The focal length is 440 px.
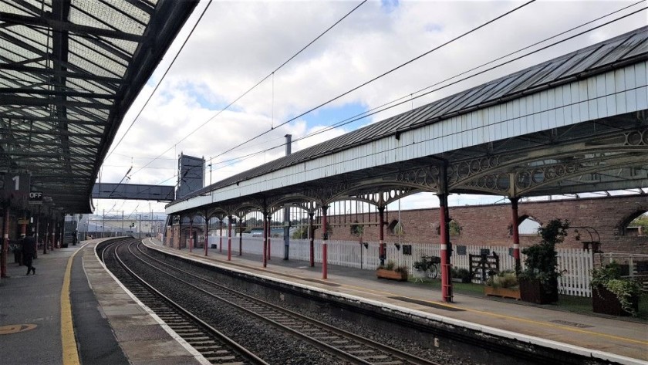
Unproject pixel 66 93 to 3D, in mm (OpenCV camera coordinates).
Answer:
(-5448, -1879, 9406)

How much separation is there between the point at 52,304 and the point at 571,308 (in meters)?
13.7

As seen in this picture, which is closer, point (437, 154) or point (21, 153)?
point (437, 154)

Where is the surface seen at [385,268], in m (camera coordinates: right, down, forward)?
(2.66, 3.71, 19.27)

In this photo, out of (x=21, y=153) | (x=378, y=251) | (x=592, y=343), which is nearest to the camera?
(x=592, y=343)

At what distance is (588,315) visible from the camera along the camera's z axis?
10.9 metres

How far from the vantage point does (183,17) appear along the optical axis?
260 inches

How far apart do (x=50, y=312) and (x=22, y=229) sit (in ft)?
57.9

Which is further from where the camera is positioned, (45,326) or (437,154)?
(437,154)

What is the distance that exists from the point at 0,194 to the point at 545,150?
17574 mm

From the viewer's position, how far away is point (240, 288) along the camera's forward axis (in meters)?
21.7

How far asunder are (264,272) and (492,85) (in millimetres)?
14610

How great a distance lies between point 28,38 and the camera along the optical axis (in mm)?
8906

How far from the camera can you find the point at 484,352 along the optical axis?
28.8ft

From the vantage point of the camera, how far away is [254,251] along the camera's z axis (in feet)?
134

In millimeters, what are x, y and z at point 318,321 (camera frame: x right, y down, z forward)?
(-141, 3915, 12523)

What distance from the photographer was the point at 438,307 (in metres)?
11.9

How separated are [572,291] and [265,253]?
1603cm

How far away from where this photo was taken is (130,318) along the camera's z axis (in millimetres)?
10438

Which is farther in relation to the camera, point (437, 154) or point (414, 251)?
point (414, 251)

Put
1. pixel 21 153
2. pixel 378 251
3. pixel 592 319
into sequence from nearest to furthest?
pixel 592 319 < pixel 21 153 < pixel 378 251

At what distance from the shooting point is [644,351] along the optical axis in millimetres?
7320

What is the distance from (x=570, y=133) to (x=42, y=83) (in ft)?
40.0
